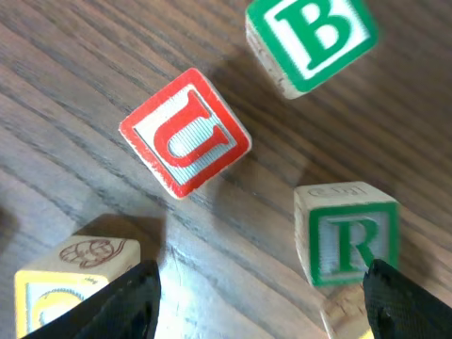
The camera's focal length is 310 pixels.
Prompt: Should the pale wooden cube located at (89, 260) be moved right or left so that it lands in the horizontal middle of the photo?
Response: right

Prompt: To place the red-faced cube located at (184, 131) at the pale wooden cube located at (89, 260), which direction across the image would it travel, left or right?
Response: left

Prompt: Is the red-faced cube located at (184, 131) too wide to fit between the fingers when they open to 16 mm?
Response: yes

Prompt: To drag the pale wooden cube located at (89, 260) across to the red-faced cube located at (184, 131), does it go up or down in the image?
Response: up

